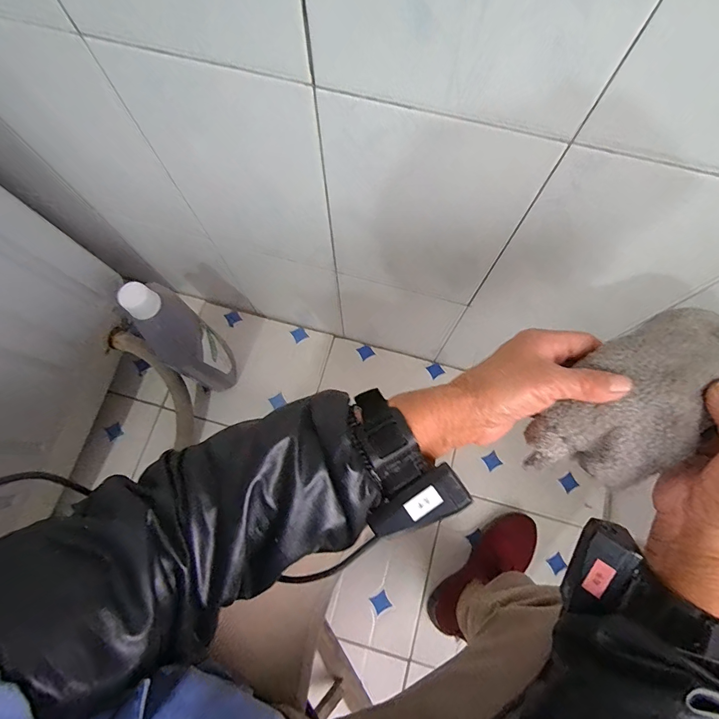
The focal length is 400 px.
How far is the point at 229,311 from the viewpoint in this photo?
923 mm

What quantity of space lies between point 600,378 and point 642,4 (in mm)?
211

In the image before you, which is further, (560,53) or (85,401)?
(85,401)

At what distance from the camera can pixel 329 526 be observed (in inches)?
10.78

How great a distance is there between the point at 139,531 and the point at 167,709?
3.71 inches

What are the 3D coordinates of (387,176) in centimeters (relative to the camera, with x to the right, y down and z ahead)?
(2.8, -17.9, 39.4)

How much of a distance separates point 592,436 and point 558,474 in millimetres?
570

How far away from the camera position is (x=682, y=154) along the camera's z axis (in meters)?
0.293

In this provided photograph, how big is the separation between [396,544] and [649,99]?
736 mm

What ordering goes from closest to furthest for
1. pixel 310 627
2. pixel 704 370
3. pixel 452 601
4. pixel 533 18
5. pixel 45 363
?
pixel 533 18
pixel 704 370
pixel 310 627
pixel 45 363
pixel 452 601

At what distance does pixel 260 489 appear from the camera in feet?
0.878

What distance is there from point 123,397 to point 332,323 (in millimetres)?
462

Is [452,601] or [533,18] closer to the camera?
[533,18]

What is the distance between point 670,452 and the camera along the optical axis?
0.904 ft

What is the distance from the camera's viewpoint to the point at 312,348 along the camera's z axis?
34.72 inches

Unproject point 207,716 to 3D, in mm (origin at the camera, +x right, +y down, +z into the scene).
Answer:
(-85, 199, 225)

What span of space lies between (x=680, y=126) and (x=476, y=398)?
0.231 m

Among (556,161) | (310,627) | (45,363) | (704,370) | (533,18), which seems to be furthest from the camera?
(45,363)

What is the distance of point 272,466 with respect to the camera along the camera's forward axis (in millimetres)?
269

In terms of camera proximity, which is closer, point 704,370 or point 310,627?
point 704,370

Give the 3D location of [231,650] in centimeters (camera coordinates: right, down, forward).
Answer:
(-12.8, 29.2, 40.5)

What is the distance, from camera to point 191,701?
9.10 inches

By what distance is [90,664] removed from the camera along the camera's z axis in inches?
7.80
